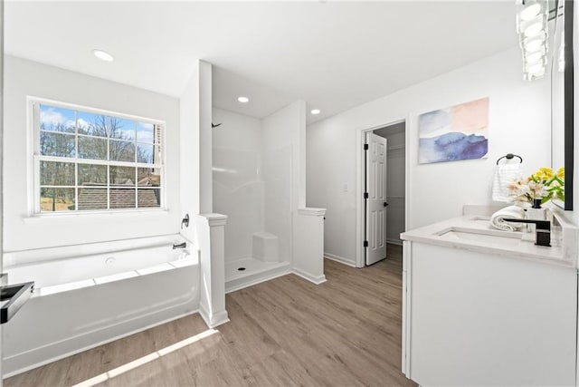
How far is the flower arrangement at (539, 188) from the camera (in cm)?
131.5
